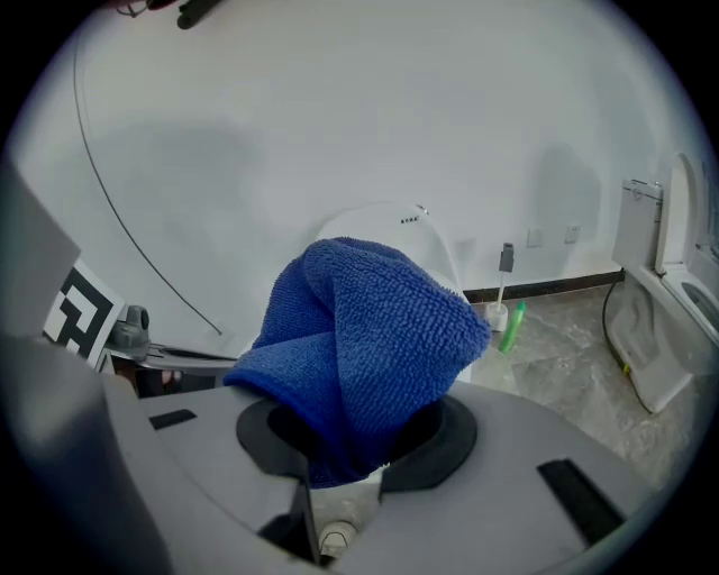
Query: How far away does the cloth seen at <364, 337> sit from the point where this was shot?
Result: 3.0 inches.
Query: Is the toilet seen at <387, 219> more remote from the camera than pixel <372, 386>? True or false?
Result: True.
Query: What's the difference between how far pixel <349, 201> is and how far pixel <289, 332> is from the camera?
Result: 24.6 inches.
Query: Find the distance between pixel <316, 210> and the camera.
Result: 30.7 inches.
Query: I need to know: is pixel <471, 295> nearer the camera than pixel <375, 131> is? True or false?
Result: False.
Query: Quick one: depth of pixel <389, 285>?
Result: 3.0 inches.
